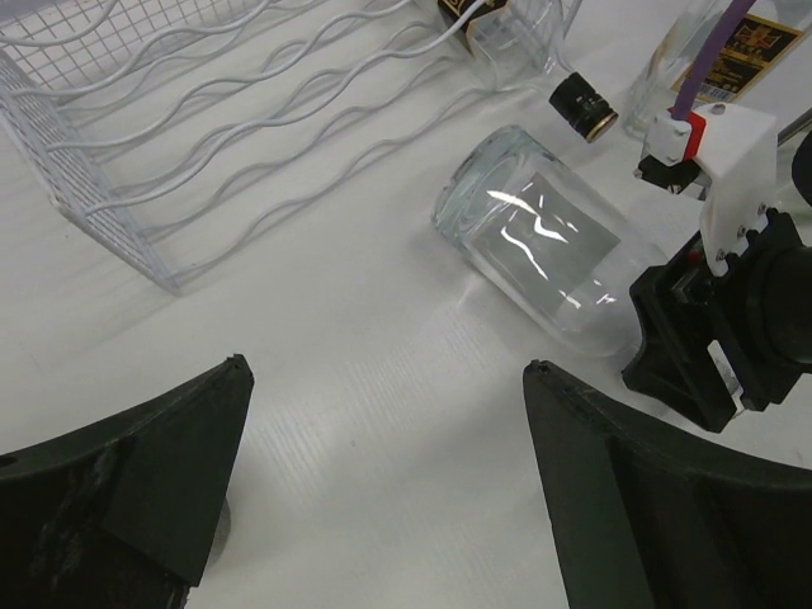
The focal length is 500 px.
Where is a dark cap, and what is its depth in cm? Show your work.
Position in the image: (581, 107)
Edge pixels: (559, 84), (605, 130)
Apparent size = sqrt((605 - 559)^2 + (130 - 84)^2) = 65 px
True size ≈ 4.9 cm
Depth = focal length * true size / apparent size = 500 * 4.9 / 65 = 37.7 cm
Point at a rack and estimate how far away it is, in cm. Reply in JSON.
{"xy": [122, 56], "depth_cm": 41.1}
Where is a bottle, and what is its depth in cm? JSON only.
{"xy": [571, 254], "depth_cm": 31.3}
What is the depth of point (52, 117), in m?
0.369
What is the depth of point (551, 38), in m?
0.401
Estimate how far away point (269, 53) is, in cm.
42.4
